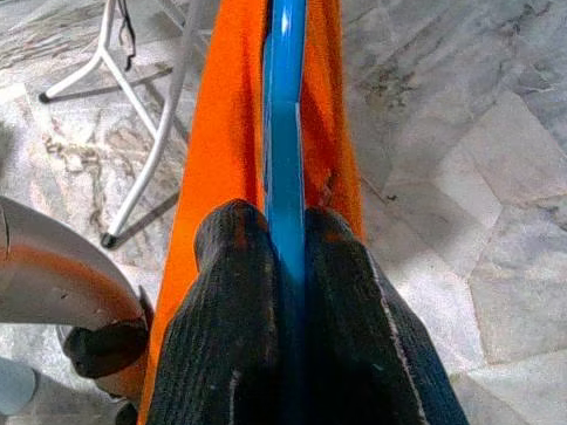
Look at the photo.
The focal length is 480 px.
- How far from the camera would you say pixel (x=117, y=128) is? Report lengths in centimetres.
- approximately 120.6 cm
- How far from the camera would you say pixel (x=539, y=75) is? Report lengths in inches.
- approximately 50.1 in
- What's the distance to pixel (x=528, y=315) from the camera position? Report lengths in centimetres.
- approximately 89.2 cm
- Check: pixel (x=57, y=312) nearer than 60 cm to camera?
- yes
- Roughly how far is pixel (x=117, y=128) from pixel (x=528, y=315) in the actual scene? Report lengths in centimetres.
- approximately 101.3 cm
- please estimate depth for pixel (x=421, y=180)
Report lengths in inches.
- approximately 42.2 in
